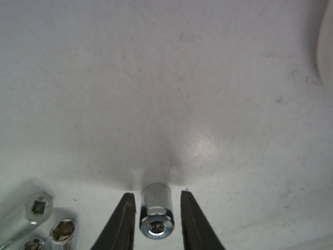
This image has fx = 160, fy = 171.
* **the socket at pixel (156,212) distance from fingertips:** 0.9 cm
